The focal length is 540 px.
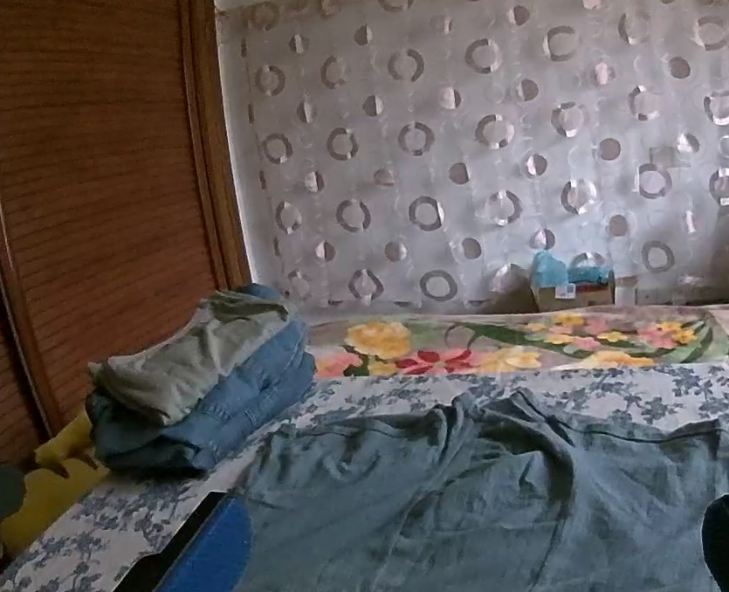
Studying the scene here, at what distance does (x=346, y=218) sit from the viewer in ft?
8.316

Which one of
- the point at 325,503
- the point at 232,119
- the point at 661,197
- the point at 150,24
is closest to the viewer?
the point at 325,503

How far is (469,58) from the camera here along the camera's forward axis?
2.187 meters

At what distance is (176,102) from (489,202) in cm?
136.2

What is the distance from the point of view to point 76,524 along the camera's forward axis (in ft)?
0.944

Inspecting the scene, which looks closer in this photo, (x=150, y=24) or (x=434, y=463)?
(x=434, y=463)

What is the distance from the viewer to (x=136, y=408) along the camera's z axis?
12.93 inches

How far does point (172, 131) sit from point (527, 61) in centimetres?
143.4

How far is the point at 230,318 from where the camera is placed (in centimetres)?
40.0

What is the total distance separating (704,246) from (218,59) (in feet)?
7.658

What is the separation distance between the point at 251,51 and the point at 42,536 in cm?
254.2

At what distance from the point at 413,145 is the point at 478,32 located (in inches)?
21.85

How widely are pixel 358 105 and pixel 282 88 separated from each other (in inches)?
14.65

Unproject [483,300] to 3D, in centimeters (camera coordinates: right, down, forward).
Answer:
(51.0, 1.9, 244.0)

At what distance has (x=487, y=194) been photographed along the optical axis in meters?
2.319

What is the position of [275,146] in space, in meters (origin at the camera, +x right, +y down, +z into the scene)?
(-0.421, -0.682, 2.539)

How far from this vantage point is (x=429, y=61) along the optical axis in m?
2.240

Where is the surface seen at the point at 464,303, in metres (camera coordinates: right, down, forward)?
(0.435, 0.031, 2.467)

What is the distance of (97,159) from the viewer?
118.3cm

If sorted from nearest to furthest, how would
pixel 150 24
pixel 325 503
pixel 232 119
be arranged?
pixel 325 503, pixel 150 24, pixel 232 119

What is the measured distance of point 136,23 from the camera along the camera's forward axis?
128.7 centimetres

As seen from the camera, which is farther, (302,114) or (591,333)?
(302,114)

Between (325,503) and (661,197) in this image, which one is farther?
(661,197)
